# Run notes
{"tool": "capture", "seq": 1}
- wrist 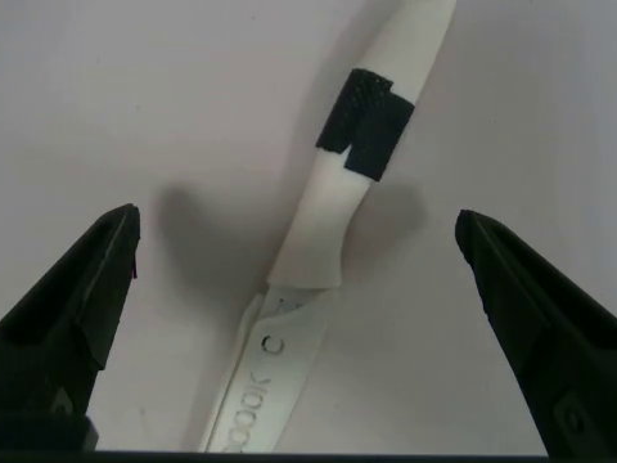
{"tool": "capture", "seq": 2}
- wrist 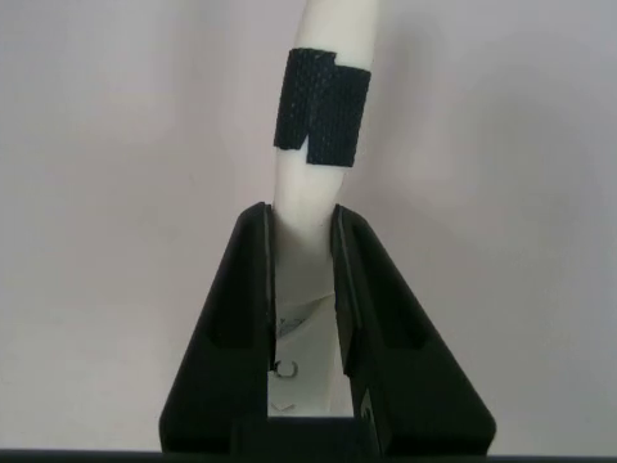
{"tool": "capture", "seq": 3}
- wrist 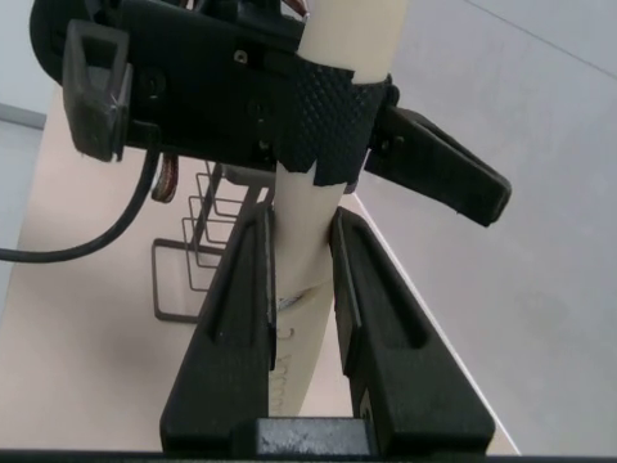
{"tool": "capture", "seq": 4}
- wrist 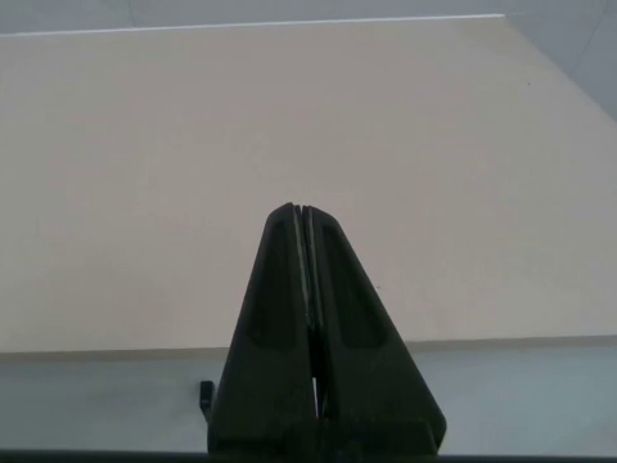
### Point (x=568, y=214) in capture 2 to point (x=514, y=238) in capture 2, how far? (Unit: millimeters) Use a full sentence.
The distance from point (x=568, y=214) in capture 2 to point (x=514, y=238) in capture 2 is 30 mm.

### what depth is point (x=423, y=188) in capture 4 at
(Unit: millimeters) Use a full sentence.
The range from the camera to point (x=423, y=188) in capture 4 is 453 mm.

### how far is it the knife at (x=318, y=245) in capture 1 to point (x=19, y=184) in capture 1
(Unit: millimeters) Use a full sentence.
The distance of the knife at (x=318, y=245) in capture 1 from point (x=19, y=184) in capture 1 is about 122 mm.

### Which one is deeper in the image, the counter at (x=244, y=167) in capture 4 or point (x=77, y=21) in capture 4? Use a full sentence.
Between point (x=77, y=21) in capture 4 and the counter at (x=244, y=167) in capture 4, the greater distance from the camera belongs to point (x=77, y=21) in capture 4.

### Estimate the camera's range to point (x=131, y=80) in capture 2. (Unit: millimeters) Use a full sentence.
The scene depth at point (x=131, y=80) in capture 2 is 221 mm.

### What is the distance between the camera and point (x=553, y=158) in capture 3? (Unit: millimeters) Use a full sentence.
The camera's distance to point (x=553, y=158) in capture 3 comes out to 600 mm.

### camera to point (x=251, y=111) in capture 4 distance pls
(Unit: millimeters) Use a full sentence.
Point (x=251, y=111) in capture 4 sits 542 mm from the camera.

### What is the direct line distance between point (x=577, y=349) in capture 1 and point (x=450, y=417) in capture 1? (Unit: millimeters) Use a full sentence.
The 3D distance between point (x=577, y=349) in capture 1 and point (x=450, y=417) in capture 1 comes to 117 mm.

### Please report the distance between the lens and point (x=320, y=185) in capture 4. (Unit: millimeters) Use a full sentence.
Point (x=320, y=185) in capture 4 appears at a camera distance of 452 mm.

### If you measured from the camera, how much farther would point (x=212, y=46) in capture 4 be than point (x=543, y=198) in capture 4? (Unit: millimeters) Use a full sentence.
From the viewpoint, point (x=212, y=46) in capture 4 is farther than point (x=543, y=198) in capture 4 by approximately 215 mm.

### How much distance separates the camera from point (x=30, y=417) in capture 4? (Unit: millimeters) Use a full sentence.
The camera is separated from point (x=30, y=417) in capture 4 by 419 mm.

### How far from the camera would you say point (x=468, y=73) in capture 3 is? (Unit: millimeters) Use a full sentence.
Measured from the camera, point (x=468, y=73) in capture 3 is 747 mm away.

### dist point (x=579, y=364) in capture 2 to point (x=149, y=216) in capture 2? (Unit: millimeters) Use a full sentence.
Measured point to point, point (x=579, y=364) in capture 2 and point (x=149, y=216) in capture 2 are 236 mm apart.

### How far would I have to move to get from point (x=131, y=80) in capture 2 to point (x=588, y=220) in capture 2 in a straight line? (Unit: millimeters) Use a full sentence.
A straight line from point (x=131, y=80) in capture 2 to point (x=588, y=220) in capture 2 would be 252 mm long.

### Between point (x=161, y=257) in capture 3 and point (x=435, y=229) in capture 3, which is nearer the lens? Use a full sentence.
Between point (x=161, y=257) in capture 3 and point (x=435, y=229) in capture 3, the nearer to the camera turns out to be point (x=161, y=257) in capture 3.

